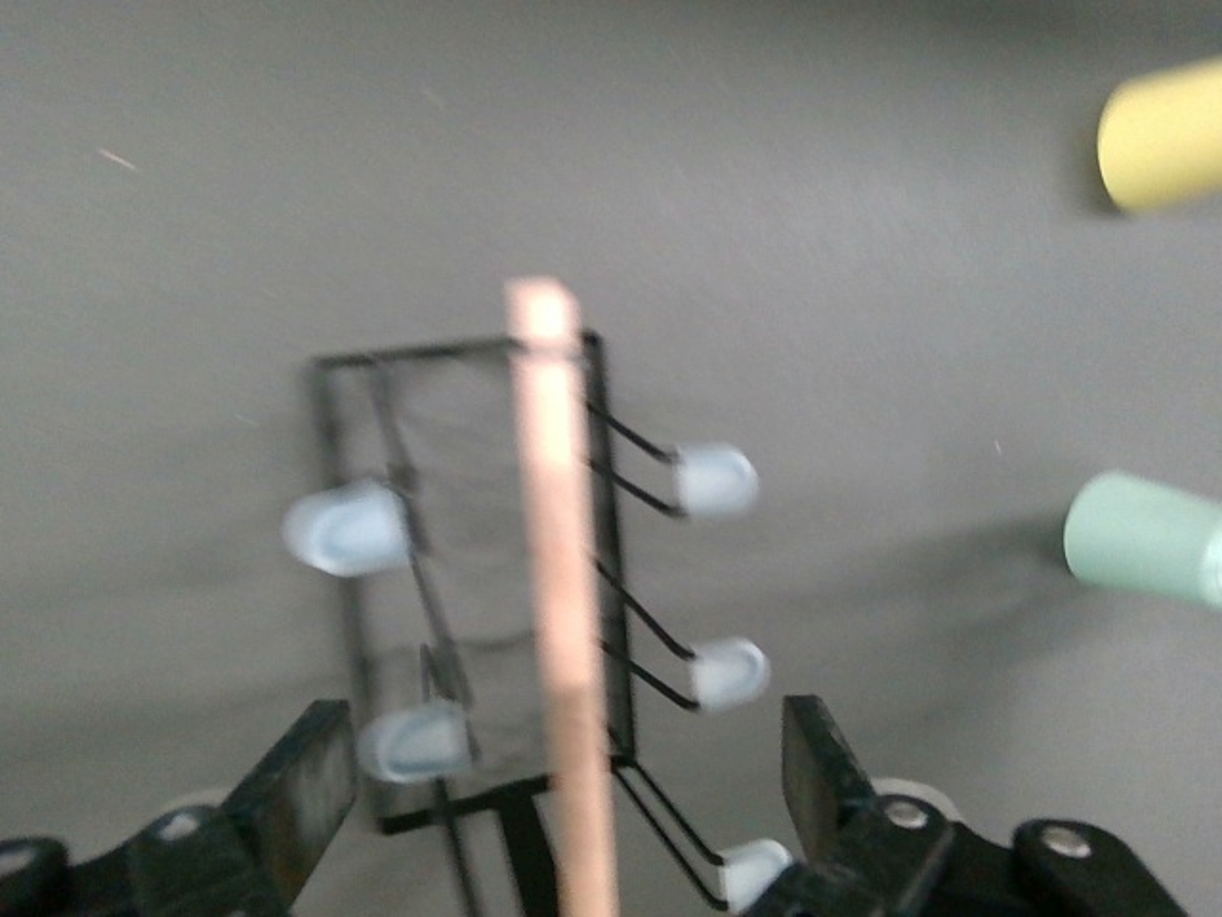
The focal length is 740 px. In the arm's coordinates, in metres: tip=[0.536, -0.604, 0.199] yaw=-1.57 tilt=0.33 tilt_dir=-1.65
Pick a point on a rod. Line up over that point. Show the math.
Rod: pixel (560, 572)
Spot straight below the gripper: (458, 553)
Error right in the picture ≈ 0.015 m
Error up in the picture ≈ 0.022 m (as if seen from straight overhead; perspective puts the point's pixel below the landing spot)
Picture right, in the arm's axes = (cos(yaw), sin(yaw)) = (cos(-1.57), sin(-1.57)) = (0.001, -1.000)
Picture up, in the arm's axes = (-sin(yaw), cos(yaw)) = (1.000, 0.001)
Move = error right × picture right + error up × picture up = 0.015 × (0.001, -1.000) + 0.022 × (1.000, 0.001) = (0.022, -0.015) m
New position = tip + move = (0.536, -0.604) + (0.022, -0.015) = (0.558, -0.619) m
Length of the move = √(0.022² + (-0.015)²) = 0.027 m
Lined up to begin with (within 0.02 m)? 0.027 ≥ 0.02, so no
